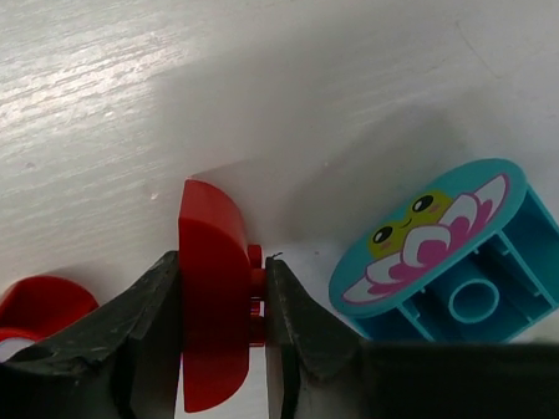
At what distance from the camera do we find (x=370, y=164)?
6.17 inches

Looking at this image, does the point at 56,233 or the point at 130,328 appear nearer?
the point at 130,328

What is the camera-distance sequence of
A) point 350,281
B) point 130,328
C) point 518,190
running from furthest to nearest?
point 350,281 → point 518,190 → point 130,328

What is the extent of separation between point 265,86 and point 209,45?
0.020 m

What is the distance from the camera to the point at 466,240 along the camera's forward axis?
0.405 feet

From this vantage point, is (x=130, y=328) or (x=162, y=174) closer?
(x=130, y=328)

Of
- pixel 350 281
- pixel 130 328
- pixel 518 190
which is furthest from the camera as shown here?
pixel 350 281

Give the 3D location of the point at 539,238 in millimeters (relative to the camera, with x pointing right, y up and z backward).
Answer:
(73, -8, -142)

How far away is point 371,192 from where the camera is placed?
0.160m

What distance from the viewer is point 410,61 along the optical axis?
0.482 ft

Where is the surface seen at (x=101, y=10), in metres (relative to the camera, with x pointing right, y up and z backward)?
(-0.050, 0.056, -0.133)

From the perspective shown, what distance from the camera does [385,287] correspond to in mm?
132

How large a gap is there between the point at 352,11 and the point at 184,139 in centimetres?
6.1

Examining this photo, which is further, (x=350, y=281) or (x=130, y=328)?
(x=350, y=281)

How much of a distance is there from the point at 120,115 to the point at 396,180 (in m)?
0.089

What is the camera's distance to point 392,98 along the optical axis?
0.150 metres

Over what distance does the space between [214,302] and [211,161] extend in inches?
1.77

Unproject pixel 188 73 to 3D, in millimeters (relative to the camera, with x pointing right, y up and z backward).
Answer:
(-27, 40, -142)

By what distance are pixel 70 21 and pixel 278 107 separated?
64mm

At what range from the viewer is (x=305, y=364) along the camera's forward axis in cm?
6.8

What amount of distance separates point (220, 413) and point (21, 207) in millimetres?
106

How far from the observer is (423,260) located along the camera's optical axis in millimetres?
129

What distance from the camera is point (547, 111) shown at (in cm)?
15.6
